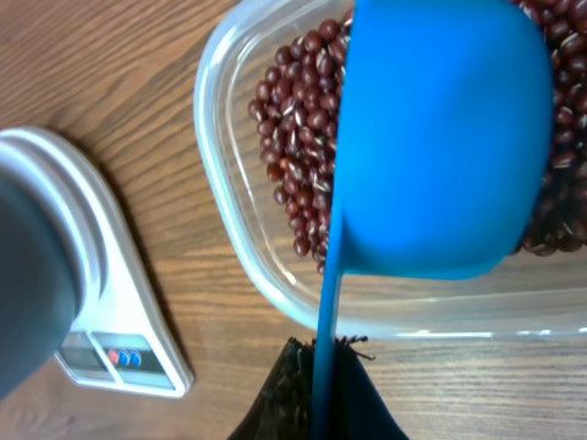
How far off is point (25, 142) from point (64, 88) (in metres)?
0.04

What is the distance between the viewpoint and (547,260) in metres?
0.16

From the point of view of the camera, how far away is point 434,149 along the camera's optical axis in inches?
3.59

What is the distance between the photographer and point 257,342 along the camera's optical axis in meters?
0.27

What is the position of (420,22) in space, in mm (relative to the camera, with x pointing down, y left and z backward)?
(-48, -31, -93)

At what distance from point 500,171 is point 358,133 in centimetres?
3.6

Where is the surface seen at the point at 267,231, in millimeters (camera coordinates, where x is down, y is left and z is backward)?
(4, 10, -153)

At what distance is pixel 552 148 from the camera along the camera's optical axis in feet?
0.36

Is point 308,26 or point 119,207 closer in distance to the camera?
point 308,26

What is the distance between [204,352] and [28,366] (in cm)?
10.6

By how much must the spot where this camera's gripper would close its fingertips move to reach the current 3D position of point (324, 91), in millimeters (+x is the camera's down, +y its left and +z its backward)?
(-79, -2, -41)

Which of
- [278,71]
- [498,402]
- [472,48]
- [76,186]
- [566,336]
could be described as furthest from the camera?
[76,186]

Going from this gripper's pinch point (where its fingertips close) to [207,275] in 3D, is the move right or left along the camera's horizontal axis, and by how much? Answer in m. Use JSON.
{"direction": "left", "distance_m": 0.066}

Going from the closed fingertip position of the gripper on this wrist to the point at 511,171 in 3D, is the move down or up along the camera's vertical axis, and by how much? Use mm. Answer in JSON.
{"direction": "up", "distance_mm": 46}

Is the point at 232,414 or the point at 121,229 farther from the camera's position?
the point at 232,414

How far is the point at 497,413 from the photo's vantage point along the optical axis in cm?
19.9

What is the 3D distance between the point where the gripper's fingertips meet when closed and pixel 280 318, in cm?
16.1

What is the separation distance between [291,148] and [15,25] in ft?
0.84

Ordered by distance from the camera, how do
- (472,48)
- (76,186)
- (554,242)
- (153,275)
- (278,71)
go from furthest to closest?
1. (153,275)
2. (76,186)
3. (278,71)
4. (554,242)
5. (472,48)

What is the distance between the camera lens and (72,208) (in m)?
0.26

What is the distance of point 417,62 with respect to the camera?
9.1 cm

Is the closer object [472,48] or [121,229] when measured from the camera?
[472,48]

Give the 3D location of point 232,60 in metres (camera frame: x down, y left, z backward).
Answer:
(-0.052, 0.019, -0.131)

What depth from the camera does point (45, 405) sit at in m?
0.48

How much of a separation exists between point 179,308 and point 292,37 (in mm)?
225

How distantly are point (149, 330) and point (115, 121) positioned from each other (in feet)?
0.48

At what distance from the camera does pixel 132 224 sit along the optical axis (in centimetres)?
29.4
